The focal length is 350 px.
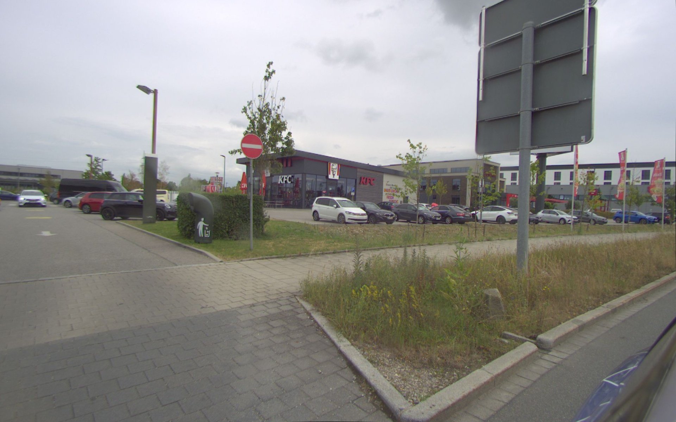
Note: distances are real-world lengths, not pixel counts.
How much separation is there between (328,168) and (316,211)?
19679 millimetres

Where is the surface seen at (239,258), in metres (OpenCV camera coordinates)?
(-2.06, 1.10, 7.71)

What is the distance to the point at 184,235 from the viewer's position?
10.9 metres

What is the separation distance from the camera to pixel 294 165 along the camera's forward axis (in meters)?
42.1

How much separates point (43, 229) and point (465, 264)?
13.8m

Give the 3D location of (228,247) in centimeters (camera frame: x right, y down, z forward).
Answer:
(-271, 101, 904)

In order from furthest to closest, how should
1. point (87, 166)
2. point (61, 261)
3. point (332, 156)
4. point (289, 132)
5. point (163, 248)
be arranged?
point (87, 166)
point (332, 156)
point (289, 132)
point (163, 248)
point (61, 261)

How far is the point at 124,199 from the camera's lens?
17808 millimetres

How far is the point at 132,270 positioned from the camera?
629 cm

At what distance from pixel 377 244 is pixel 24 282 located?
26.0 feet

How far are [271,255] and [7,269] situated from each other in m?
4.65

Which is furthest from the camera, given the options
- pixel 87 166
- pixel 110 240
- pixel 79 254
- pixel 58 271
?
pixel 87 166

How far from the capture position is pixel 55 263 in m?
6.59

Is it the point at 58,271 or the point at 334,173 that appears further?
the point at 334,173

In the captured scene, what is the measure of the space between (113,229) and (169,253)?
20.6 ft

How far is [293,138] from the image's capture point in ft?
40.8

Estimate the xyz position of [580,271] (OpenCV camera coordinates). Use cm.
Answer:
(507, 128, 718)

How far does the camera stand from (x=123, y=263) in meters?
6.88

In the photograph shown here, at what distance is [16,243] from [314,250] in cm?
760

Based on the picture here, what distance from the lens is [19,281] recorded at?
5242mm

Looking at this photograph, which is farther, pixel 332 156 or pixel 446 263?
pixel 332 156

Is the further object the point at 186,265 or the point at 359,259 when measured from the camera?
the point at 359,259

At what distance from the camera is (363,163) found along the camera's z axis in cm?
4683
